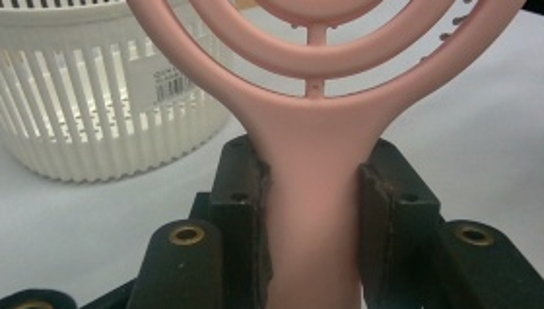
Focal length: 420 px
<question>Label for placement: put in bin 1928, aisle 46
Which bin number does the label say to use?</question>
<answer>Bin 1928</answer>
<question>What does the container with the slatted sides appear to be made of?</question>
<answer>Plastic</answer>
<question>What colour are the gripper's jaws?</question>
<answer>The gripper's jaws are a very dark, blackish colour.</answer>
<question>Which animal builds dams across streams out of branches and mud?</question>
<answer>The beaver</answer>
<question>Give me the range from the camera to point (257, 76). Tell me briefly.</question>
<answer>14 inches or so.</answer>
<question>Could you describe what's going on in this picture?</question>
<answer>A dark two-fingered gripper is holding a pink object by its handle, with curved, ring-like openings in its head. Behind it, a slatted basket with a barcode label stands on a pale surface.</answer>
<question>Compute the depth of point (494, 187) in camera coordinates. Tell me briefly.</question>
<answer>It's roughly 10 inches from the lens.</answer>
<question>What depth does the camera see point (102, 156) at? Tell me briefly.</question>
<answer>The depth is 9 inches.</answer>
